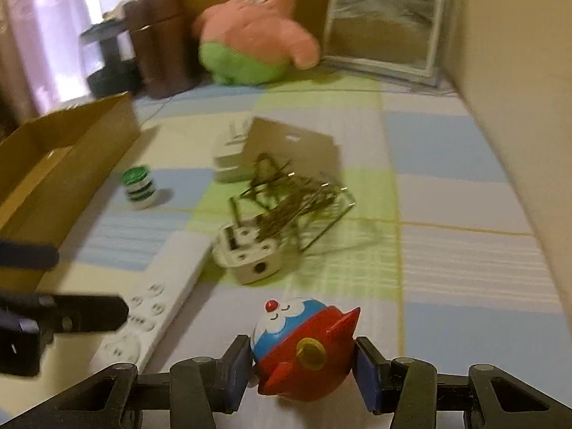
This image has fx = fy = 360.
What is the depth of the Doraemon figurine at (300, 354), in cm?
13.1
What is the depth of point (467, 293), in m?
0.221
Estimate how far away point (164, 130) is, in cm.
45.0
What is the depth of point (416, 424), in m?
0.065
